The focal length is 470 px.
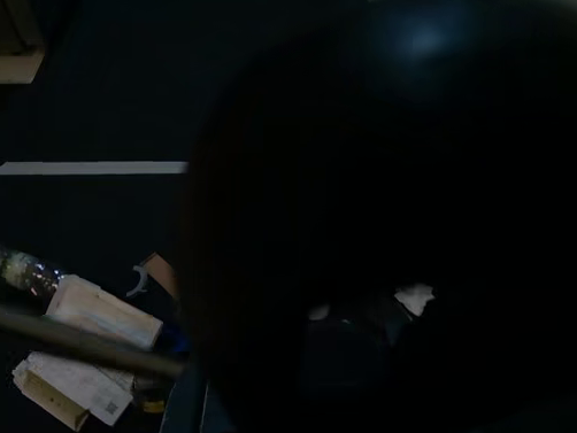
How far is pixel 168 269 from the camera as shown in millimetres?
815

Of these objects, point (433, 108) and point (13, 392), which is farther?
point (13, 392)

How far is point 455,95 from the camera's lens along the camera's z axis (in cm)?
5.3

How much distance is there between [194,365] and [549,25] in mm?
68

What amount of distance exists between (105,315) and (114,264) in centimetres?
12.5

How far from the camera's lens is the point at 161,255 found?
83.0 centimetres

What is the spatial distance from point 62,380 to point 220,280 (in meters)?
0.733

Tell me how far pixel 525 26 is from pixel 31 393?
804mm

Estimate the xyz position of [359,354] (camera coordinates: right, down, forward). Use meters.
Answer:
(0.011, 0.021, 0.072)

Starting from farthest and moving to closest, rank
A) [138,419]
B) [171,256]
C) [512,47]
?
[171,256] → [138,419] → [512,47]

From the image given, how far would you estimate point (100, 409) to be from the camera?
2.187ft

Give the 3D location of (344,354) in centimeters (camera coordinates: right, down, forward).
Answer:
(0.9, 2.1, 7.3)

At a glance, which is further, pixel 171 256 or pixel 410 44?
pixel 171 256

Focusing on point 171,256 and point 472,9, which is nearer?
point 472,9

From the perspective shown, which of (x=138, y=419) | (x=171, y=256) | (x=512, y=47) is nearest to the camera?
(x=512, y=47)

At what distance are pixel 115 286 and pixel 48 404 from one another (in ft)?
0.680

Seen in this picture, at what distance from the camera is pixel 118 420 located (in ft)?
2.216

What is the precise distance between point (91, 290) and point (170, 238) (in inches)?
6.89

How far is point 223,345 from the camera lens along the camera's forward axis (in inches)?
2.61

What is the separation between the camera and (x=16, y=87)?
1.049m

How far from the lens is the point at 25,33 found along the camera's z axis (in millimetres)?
1070

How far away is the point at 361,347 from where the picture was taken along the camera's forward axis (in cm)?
7.3

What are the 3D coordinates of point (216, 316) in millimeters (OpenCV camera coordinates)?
(-10, 14, 66)
